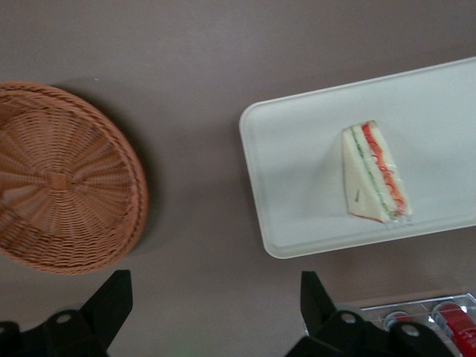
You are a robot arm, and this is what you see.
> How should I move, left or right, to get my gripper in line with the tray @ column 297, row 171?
right
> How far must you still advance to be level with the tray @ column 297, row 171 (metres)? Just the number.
0.294
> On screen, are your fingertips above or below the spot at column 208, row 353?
above
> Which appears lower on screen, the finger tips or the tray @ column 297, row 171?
the finger tips
